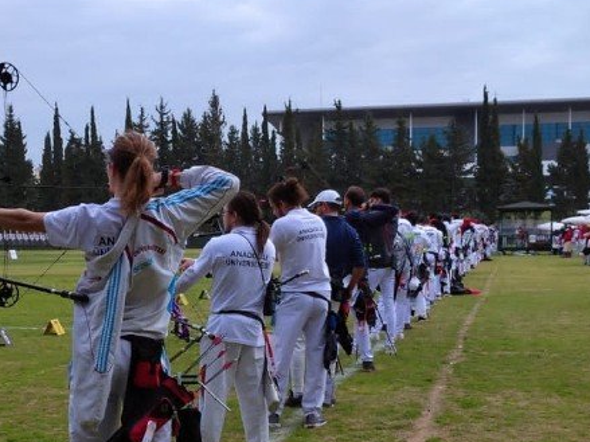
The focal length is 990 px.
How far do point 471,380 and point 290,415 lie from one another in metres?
3.01

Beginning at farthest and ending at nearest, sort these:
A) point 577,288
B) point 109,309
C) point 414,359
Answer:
point 577,288 > point 414,359 > point 109,309

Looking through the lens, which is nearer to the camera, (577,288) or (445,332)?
(445,332)

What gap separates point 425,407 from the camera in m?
9.78

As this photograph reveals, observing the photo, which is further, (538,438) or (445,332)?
(445,332)

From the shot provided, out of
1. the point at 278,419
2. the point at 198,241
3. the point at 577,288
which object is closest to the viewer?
the point at 278,419

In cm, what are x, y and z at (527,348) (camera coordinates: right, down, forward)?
(336, 187, 1454)

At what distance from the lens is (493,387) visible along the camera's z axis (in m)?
11.0

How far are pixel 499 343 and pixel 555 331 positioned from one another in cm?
210

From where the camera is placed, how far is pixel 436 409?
31.8ft

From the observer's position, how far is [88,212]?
4478 mm

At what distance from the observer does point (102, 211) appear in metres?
4.53

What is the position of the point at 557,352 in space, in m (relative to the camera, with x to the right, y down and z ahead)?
(3.65, 1.86, 14.06)

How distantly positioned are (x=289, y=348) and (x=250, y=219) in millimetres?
1843

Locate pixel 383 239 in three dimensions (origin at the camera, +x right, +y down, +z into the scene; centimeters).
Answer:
(113, 25, 1288)

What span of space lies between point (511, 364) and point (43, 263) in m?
36.9

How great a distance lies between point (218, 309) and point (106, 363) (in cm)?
258

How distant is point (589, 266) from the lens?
45242 mm

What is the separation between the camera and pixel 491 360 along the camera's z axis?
13.3 meters

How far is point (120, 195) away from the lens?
4536 mm

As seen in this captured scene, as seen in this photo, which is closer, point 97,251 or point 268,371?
point 97,251

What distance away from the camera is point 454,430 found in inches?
340

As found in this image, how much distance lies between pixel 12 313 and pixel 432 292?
9330 mm
